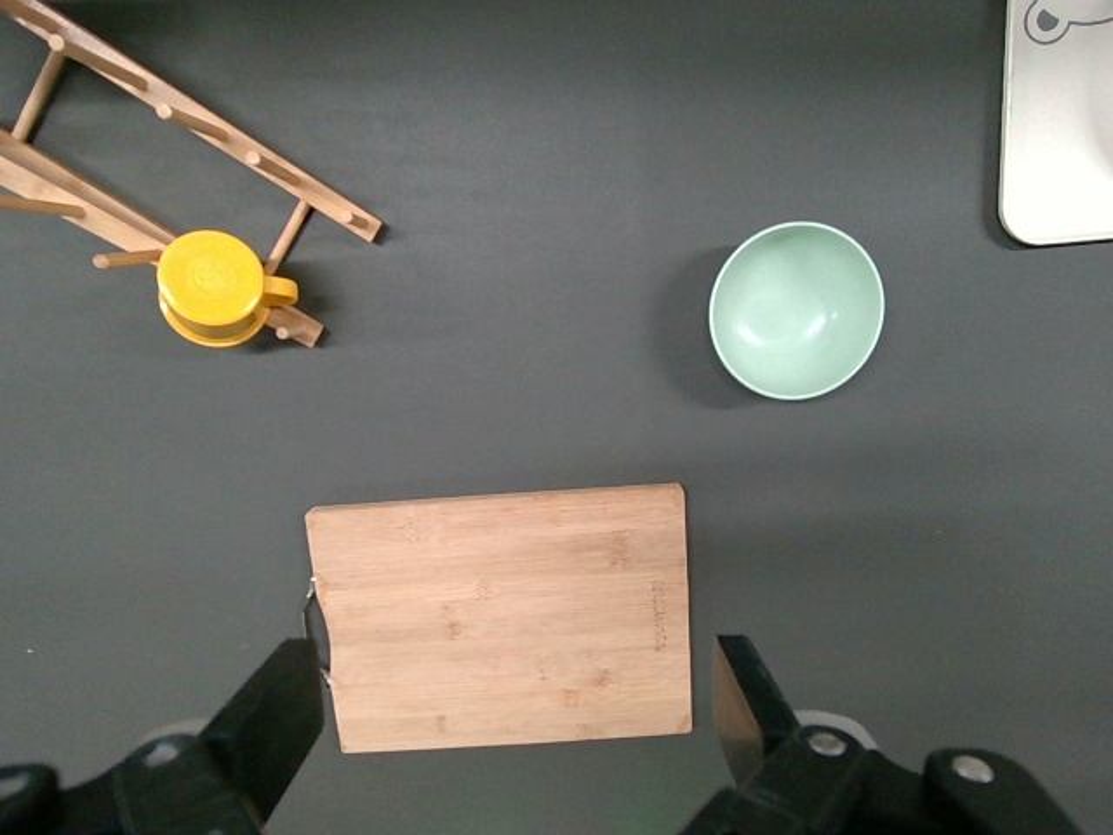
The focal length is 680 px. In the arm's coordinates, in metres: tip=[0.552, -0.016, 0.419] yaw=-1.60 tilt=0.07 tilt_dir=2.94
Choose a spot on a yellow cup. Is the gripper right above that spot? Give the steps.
Yellow cup: pixel (213, 287)
Spot straight below the gripper: (555, 419)
Gap right in the image ≈ -0.230 m
Gap up in the image ≈ 0.112 m
Image right, in the arm's axes = (cos(yaw), sin(yaw)) = (cos(-1.60), sin(-1.60)) = (-0.029, -1.000)
Image up, in the arm's axes = (-sin(yaw), cos(yaw)) = (1.000, -0.029)
Move = gap right × image right + gap up × image up = -0.230 × (-0.029, -1.000) + 0.112 × (1.000, -0.029) = (0.119, 0.227) m
Goal = tip + move = (0.552, -0.016) + (0.119, 0.227) = (0.671, 0.211) m
Distance to move = √(0.119² + 0.227²) = 0.256 m
Lined up (within 0.02 m)? 0.256 ≥ 0.02, so no
